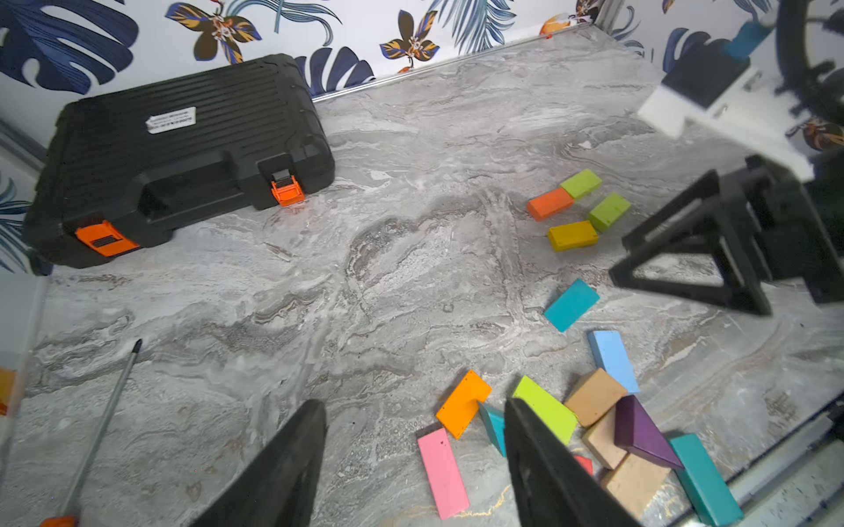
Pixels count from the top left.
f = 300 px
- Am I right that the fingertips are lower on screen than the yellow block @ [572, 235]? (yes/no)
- Yes.
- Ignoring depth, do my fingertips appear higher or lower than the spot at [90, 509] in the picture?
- In the picture, the fingertips appear higher than the spot at [90, 509].
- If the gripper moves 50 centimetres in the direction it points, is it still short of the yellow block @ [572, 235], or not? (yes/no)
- no
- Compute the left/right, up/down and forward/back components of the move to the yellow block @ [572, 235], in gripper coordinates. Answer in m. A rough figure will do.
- It's 0.21 metres to the right, 0.08 metres down and 0.30 metres forward in the gripper's frame.
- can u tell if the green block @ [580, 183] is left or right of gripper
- I'd say right.
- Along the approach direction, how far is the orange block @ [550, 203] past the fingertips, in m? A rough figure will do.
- 0.34 metres ahead.
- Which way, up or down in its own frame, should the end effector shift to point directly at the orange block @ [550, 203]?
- In the end effector's frame, pointing straight at the orange block @ [550, 203] requires the gripper to move down.
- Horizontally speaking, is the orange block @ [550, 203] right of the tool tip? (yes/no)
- yes
